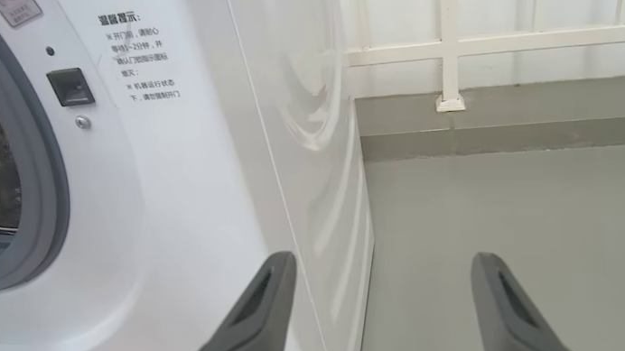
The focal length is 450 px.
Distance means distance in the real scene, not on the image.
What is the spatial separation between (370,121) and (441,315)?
25.80 inches

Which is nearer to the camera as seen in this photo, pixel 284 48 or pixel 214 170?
pixel 214 170

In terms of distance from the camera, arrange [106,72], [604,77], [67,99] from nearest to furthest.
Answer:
[106,72]
[67,99]
[604,77]

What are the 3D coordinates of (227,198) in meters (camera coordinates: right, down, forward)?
(-0.055, 0.016, 0.293)

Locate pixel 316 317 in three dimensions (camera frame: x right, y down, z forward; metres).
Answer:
(0.002, 0.133, 0.406)

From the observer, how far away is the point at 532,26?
112.6 cm

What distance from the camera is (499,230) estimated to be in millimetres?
825

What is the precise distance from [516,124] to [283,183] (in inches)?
34.64

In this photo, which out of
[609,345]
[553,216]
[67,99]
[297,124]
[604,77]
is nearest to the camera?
[67,99]

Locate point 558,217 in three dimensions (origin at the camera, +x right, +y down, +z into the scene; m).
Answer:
(0.484, 0.081, 0.822)

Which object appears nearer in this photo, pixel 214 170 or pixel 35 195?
pixel 214 170

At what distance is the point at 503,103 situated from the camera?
3.835 ft

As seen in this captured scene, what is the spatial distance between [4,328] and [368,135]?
85.8cm

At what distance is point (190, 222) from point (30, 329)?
256mm

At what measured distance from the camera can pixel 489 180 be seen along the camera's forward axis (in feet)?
3.23

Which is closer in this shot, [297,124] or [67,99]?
[67,99]

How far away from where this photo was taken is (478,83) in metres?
1.30

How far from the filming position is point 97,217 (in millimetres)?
349

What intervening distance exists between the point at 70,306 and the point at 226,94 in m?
0.27

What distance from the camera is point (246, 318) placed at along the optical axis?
88 mm

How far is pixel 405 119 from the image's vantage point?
1.19 m

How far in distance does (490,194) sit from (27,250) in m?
0.83

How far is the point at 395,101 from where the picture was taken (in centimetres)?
131.1
